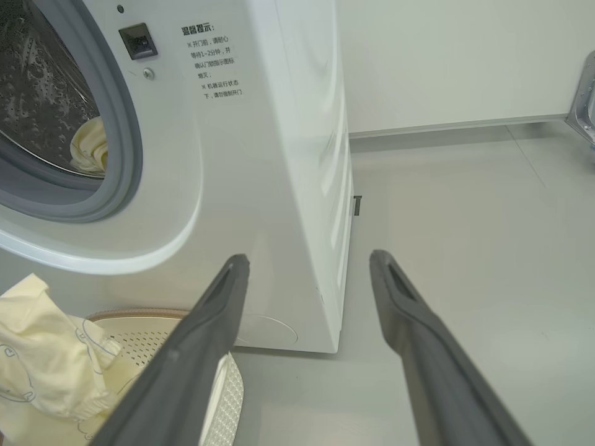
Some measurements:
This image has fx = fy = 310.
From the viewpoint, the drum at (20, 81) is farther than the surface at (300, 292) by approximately 11.8 centimeters.
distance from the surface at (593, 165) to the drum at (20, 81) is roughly 122.3 centimeters
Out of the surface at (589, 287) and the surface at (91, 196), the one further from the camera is the surface at (589, 287).
